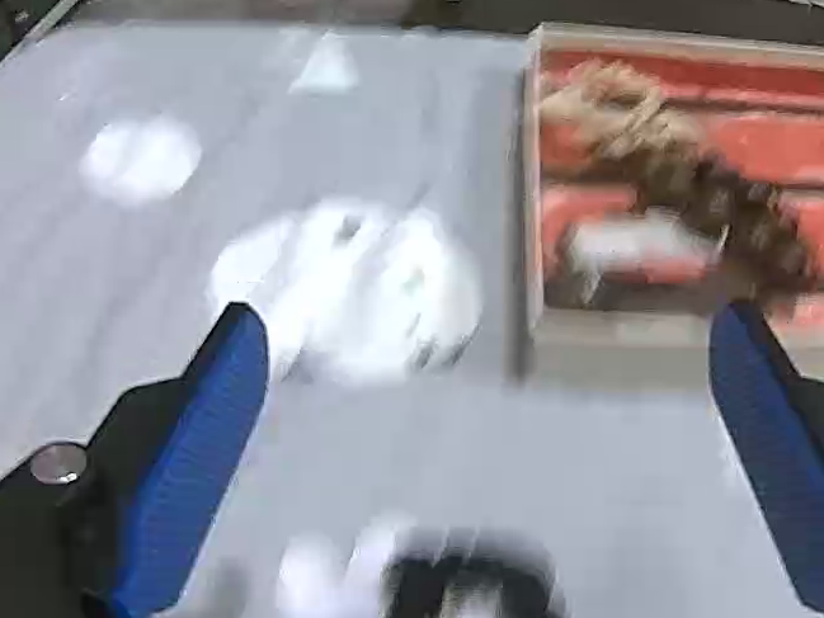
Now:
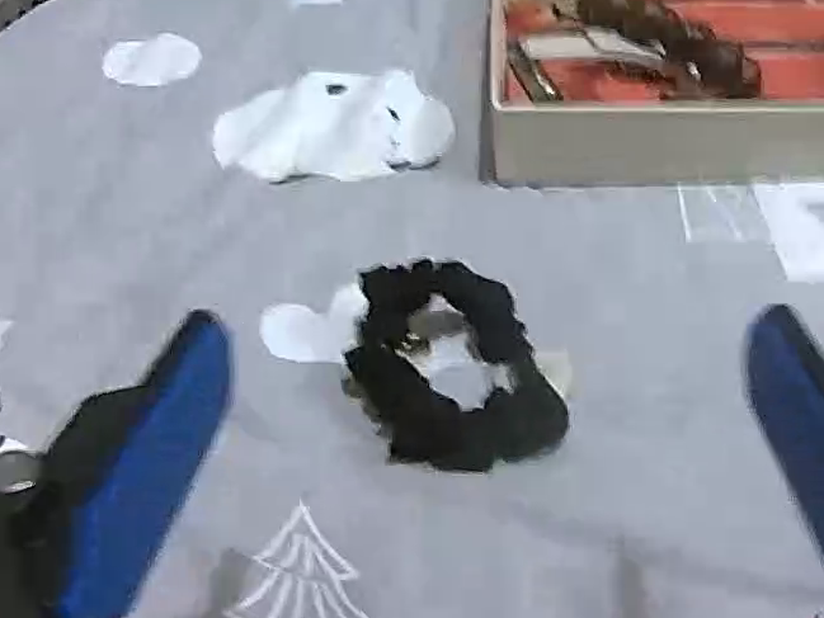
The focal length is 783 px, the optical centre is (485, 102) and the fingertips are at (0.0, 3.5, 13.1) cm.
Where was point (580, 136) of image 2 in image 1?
[623, 363]
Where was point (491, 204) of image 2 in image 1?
[521, 423]
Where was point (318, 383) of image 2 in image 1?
out of view
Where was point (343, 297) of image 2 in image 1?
[365, 545]
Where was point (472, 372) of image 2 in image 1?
out of view
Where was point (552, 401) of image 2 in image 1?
out of view
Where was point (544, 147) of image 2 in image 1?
[584, 359]
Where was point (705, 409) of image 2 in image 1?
out of view
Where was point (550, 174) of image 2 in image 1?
[585, 377]
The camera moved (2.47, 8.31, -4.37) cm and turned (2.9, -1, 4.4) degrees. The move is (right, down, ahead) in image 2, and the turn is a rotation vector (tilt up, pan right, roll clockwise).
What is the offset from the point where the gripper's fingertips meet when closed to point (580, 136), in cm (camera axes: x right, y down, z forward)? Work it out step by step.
Same point in image 1: (623, 363)
Lens distortion: small
With the camera's turn undone = (623, 363) rotated by (-2.9, 1, -4.4) degrees = (661, 397)
Shift in y = 397 - 136 = 261 px
Pixels from centre = 397 - 102 = 295 px
Depth = (focal length * move down - pixels from centre * move ahead) / shift = (783 * 8.31 - 295 * (-4.37)) / 261 = (6506.73 - (-1289.15)) / 261 = 7795.88 / 261 = 29.9 cm
Right of the camera = (x - centre x) * depth / focal length = (580 - 485) * 29.9 / 783 = 3.6 cm
Down from the camera = (y - centre y) * depth / focal length = (136 - 102) * 29.9 / 783 = 1.3 cm
From the fingertips = (right, down, depth) - fingertips = (3.6, 1.3, 29.9) - (0.0, 3.5, 13.1) = (3.6, -2.2, 16.8) cm
Would closing now pinch that exact spot? no
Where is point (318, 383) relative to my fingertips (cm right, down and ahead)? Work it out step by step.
Same point in image 1: out of view, so can't triangulate
Estimated depth ≈ 21.3 cm
Right of the camera ≈ -4.8 cm
Down from the camera ≈ 8.2 cm
From the fingertips = (right, down, depth) - fingertips = (-4.8, 8.2, 21.3) - (0.0, 3.5, 13.1) = (-4.8, 4.7, 8.2) cm
Would closing now pinch that exact spot? no
